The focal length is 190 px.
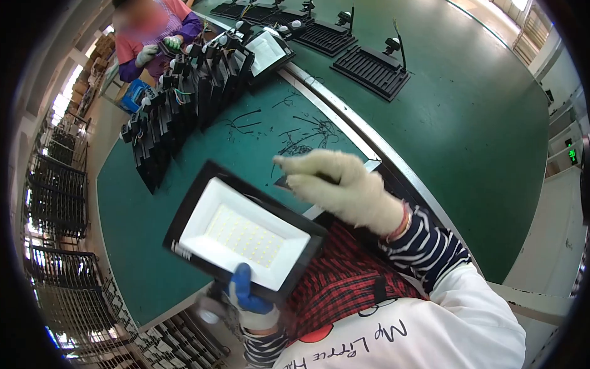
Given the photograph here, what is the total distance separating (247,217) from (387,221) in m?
0.180

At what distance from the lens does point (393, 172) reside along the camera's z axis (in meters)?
0.378

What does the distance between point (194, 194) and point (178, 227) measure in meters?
0.046

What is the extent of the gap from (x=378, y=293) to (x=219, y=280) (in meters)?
0.276

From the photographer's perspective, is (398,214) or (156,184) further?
(156,184)

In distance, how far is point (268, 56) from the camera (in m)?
0.411

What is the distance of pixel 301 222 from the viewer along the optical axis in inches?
9.99

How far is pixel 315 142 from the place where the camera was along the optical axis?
0.383 m

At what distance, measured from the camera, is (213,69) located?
0.372 meters

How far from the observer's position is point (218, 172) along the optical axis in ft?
0.701

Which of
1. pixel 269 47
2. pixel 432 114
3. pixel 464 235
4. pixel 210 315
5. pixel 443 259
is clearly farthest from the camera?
pixel 269 47

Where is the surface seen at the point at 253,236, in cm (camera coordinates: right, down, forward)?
(-5.4, 6.9, 24.2)

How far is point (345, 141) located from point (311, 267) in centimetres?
35.6

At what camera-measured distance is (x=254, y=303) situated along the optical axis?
221 millimetres

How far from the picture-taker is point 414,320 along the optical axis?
0.164 metres

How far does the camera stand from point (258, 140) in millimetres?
412

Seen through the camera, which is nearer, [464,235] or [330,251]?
[464,235]

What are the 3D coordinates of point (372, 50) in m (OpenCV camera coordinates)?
(0.208, -0.369, 0.400)

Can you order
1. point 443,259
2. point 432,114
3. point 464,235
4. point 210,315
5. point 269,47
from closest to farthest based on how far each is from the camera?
point 210,315 → point 443,259 → point 464,235 → point 432,114 → point 269,47

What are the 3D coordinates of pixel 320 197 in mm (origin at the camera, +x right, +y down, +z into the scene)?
(28, 15, 215)

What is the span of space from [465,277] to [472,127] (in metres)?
0.408

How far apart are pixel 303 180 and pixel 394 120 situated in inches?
11.94

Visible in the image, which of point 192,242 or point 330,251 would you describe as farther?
point 330,251
